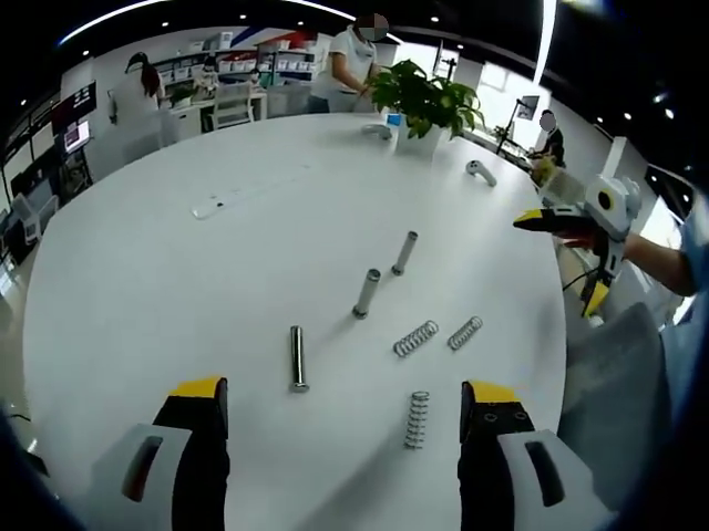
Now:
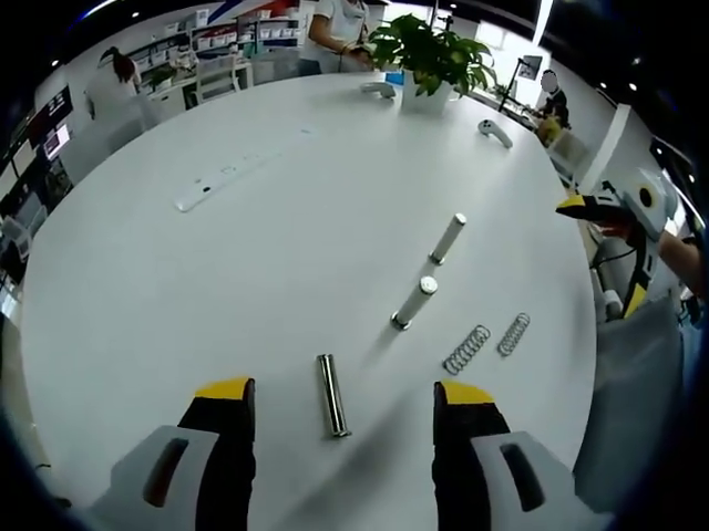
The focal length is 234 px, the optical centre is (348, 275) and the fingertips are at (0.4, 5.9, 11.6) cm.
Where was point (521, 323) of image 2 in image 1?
[473, 324]
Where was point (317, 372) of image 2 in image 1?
[289, 338]
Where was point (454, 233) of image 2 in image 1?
[410, 246]
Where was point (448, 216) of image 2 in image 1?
[406, 231]
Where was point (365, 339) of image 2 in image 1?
[327, 321]
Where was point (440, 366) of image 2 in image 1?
[391, 349]
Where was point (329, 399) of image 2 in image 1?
[296, 358]
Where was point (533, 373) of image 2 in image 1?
[485, 368]
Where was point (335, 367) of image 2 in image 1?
[303, 336]
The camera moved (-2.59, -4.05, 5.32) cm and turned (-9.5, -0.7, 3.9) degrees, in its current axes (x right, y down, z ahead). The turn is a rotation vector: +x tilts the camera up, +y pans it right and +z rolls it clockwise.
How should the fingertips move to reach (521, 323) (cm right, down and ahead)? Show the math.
Same point in image 1: (473, 324)
Lens distortion: too large to triangulate
Estimated depth ≈ 18.4 cm
Right of the camera ≈ 17.3 cm
Down from the camera ≈ 4.9 cm
Offset = (right, down, depth) - fingertips = (17.3, 4.9, 18.4) - (0.4, 5.9, 11.6) = (16.9, -1.0, 6.8) cm
Between the fingers? no
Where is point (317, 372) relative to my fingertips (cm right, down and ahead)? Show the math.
Same point in image 1: (289, 338)
Lens distortion: small
Without the rotation = (289, 338) rotated by (9.5, 0.7, -3.9) degrees = (297, 301)
Parallax in y = 301 - 372 = -71 px
Pixels from centre = 301 - 275 = 26 px
Depth = (focal length × move down - pixels from centre × move ahead) / parallax = (234 × (-4.05) - 26 × 5.32) / (-71) = (-947.7 - 138.32) / (-71) = -1086.02 / (-71) = 15.3 cm
Right of the camera ≈ -2.2 cm
Down from the camera ≈ 6.8 cm
Offset = (right, down, depth) - fingertips = (-2.2, 6.8, 15.3) - (0.4, 5.9, 11.6) = (-2.6, 0.9, 3.7) cm
Between the fingers? no
